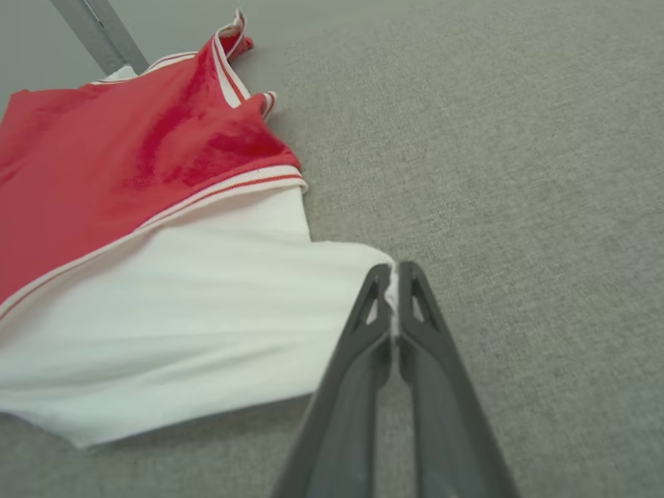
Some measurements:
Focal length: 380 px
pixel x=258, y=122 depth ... 193 mm
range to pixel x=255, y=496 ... 114 mm
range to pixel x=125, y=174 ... 199 mm
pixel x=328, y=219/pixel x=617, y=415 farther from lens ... pixel x=328, y=219
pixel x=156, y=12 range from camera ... 601 mm
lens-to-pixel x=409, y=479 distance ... 104 mm
